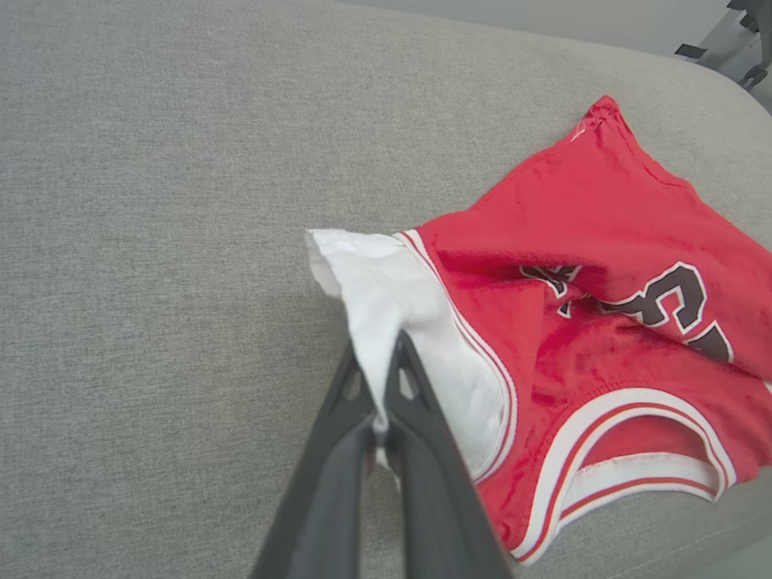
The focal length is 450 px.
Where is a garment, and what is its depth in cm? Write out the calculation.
Position in the image: (637, 354)
Edges: (545, 150), (702, 496)
Size in the image = sqrt((702 - 545)^2 + (496 - 150)^2) = 380 px
Actual size: about 25.1 cm
Depth = focal length * actual size / size in the image = 450 * 25.1 / 380 = 29.7 cm
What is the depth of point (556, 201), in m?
0.305
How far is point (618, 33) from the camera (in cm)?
71.1
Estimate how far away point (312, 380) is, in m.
0.222
